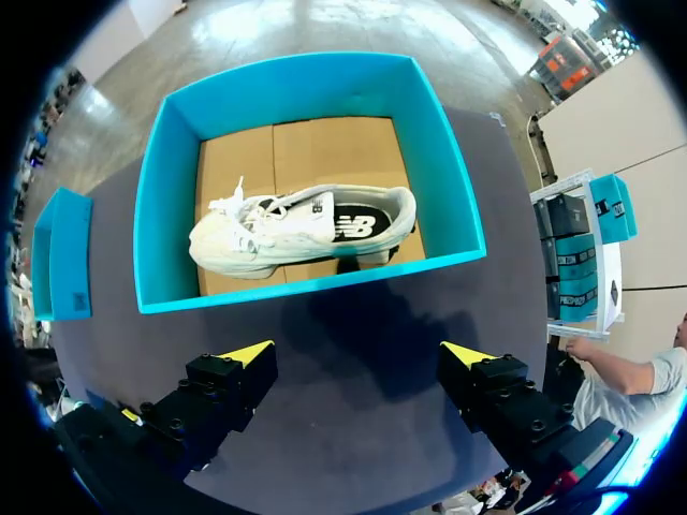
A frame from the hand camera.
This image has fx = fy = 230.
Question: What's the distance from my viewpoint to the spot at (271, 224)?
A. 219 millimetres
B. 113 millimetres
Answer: A. 219 millimetres

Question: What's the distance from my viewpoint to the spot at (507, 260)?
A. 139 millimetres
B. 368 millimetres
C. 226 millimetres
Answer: B. 368 millimetres

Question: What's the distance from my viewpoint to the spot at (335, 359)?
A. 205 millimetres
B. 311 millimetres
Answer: B. 311 millimetres

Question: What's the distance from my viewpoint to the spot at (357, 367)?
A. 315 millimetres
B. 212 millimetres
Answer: A. 315 millimetres

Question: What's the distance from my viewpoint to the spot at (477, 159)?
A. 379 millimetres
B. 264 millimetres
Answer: A. 379 millimetres

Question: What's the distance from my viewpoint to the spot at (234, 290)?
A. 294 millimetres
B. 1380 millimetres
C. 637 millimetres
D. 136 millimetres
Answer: A. 294 millimetres

